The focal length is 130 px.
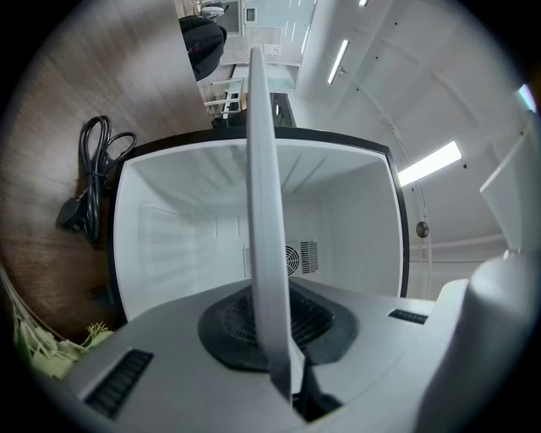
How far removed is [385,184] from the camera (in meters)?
0.160

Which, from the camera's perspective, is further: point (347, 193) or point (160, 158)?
point (347, 193)

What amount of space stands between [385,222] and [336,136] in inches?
6.07

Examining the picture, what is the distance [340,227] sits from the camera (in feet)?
0.907

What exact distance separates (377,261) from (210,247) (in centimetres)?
36.3

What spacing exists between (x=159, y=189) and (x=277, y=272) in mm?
232

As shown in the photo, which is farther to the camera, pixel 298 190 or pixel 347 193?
pixel 298 190

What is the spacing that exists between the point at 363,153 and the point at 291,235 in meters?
0.245

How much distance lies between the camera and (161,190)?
17.7 centimetres

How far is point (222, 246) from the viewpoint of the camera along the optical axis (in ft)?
1.006

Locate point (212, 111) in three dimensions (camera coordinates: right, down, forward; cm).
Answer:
(-130.5, -234.2, 223.9)

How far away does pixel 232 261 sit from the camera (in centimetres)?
30.5

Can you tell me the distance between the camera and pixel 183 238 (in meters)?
0.267

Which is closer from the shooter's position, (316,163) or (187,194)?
(316,163)

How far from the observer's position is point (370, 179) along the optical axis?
0.182 m

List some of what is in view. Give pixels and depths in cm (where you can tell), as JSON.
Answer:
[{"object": "black cable", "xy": [91, 170]}, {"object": "shelf", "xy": [257, 170], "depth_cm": 7.2}]

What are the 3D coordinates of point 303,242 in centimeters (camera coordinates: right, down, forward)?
(8.6, 7.2, 33.2)

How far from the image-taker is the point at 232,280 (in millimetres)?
297
